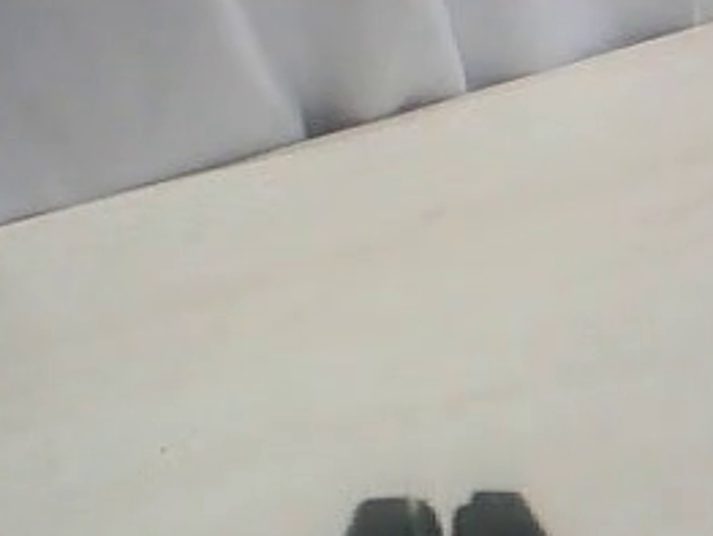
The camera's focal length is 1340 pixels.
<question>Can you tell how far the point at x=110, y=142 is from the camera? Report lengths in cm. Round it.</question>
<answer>around 68 cm</answer>
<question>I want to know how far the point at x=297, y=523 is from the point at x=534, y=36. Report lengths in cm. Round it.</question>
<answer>around 33 cm</answer>
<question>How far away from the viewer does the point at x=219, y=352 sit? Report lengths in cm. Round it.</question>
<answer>around 55 cm</answer>
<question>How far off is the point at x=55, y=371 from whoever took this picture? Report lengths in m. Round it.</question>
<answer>around 0.57 m</answer>
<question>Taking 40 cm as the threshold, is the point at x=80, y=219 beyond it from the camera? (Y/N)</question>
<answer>Y</answer>
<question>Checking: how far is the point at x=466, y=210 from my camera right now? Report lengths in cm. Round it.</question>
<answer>around 59 cm</answer>
